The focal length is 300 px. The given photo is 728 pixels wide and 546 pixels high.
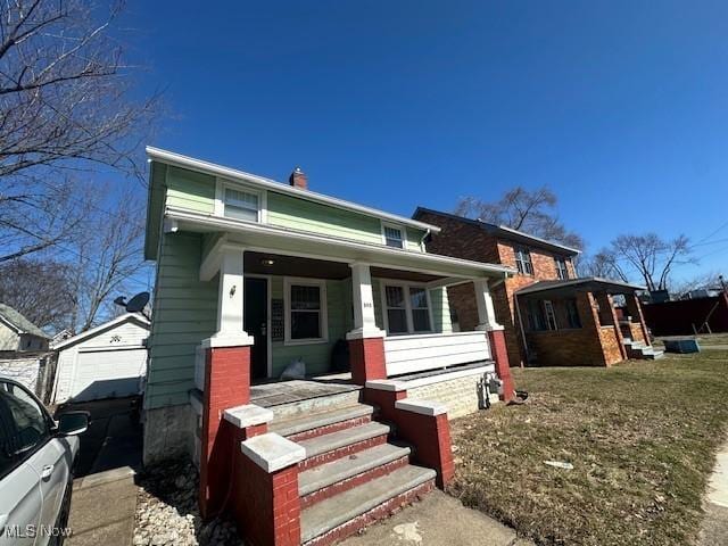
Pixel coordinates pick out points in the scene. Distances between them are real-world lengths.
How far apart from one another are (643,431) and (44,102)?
11.6 m

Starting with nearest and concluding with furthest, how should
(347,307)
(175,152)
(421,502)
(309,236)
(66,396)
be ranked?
(421,502)
(309,236)
(175,152)
(347,307)
(66,396)

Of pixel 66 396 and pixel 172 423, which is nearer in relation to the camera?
pixel 172 423

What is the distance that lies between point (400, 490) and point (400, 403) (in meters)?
1.16

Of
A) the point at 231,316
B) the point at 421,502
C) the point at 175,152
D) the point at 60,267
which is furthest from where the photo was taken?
the point at 60,267

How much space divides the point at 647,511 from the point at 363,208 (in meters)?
8.13

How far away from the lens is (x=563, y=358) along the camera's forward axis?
12.7 meters

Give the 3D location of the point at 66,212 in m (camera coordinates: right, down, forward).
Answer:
(-7.54, -1.54, 7.55)

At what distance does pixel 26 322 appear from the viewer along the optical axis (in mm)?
20188

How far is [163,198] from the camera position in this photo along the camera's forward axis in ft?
22.0

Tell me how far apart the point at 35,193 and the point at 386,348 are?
803 centimetres

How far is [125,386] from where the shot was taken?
13.6m

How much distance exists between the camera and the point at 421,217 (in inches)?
694

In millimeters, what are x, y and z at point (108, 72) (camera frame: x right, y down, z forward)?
(-4573, -3596, 5340)

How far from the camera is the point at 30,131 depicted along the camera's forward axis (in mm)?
5270

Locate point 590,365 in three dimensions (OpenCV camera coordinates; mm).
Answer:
(9044, 3695, 11883)

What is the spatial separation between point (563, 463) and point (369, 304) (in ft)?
11.6

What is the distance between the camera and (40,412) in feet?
8.99

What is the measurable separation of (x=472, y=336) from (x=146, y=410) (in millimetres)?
6689

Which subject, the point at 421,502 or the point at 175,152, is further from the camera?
the point at 175,152

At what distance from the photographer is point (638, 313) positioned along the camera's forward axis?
15539 millimetres

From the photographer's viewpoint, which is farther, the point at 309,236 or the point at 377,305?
the point at 377,305

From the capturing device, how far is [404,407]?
423cm
